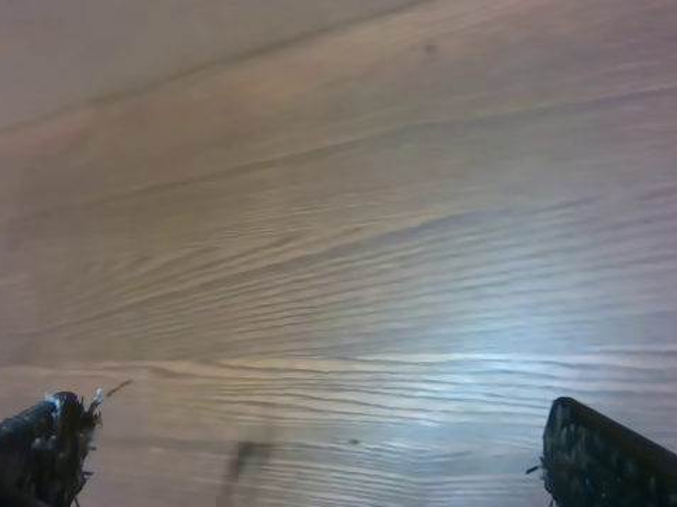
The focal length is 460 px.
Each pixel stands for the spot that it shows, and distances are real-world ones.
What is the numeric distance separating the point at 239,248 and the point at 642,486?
1.425 feet

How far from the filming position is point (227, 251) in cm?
47.9

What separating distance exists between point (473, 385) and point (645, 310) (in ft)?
0.435

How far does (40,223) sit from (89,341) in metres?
0.215

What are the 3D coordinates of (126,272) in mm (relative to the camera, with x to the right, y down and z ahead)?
(-245, 22, 520)

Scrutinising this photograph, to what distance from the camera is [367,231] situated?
429 mm

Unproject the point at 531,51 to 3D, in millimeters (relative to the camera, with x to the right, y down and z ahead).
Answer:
(180, -189, 430)

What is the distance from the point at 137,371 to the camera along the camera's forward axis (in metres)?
0.470

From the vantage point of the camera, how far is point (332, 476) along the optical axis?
369 millimetres

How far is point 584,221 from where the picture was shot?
1.197ft

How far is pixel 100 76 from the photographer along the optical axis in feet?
1.987

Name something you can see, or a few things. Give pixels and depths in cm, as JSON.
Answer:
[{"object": "worktop", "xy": [343, 211], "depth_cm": 44.4}]

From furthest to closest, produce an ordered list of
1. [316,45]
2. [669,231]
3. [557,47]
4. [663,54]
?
[316,45] > [557,47] > [663,54] > [669,231]

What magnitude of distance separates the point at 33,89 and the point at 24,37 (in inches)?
4.18

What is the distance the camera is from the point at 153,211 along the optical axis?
53.8 cm

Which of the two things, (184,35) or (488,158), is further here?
(184,35)

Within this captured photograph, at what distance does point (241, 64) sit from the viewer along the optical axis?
56.4cm

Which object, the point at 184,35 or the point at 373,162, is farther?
the point at 184,35
